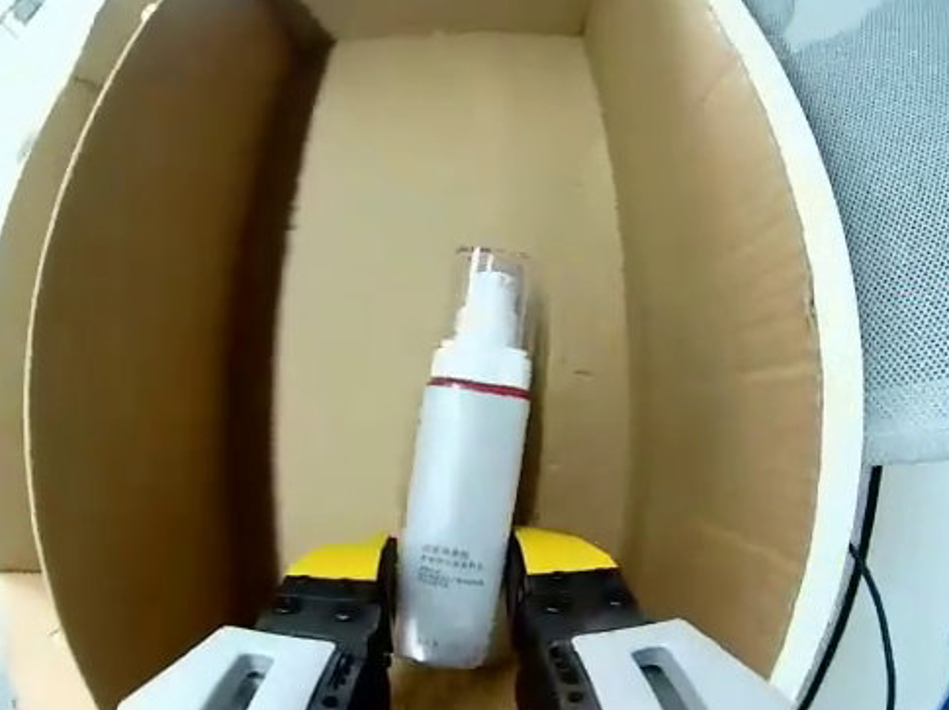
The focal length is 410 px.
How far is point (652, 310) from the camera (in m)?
0.118
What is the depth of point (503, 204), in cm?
14.5
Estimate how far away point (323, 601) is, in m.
0.073
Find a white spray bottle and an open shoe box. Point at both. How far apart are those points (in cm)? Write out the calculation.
White spray bottle: pixel (468, 480), depth ≈ 10.1 cm
Open shoe box: pixel (732, 278), depth ≈ 7.5 cm
Gap in the image plane ≈ 7.6 cm
Depth gap = 10.1 - 7.5 = 2.6 cm
Straight-line distance = √(gap in the image plane² + depth gap²) = √(7.6² + 2.6²) = 8.0 cm
